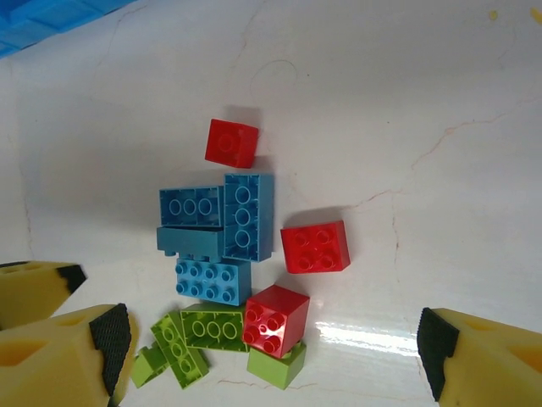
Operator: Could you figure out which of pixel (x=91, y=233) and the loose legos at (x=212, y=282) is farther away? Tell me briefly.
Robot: That's pixel (x=91, y=233).
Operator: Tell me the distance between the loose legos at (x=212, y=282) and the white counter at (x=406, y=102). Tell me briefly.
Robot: About 7.5 inches apart.
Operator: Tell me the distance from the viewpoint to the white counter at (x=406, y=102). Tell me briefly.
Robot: Roughly 8.1 inches from the viewpoint.
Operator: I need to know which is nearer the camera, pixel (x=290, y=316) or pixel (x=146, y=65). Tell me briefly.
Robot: Looks like pixel (x=290, y=316).
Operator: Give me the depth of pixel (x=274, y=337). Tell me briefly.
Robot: Estimated at 8.6 inches.
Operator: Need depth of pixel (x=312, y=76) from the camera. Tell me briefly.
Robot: Roughly 9.2 inches.
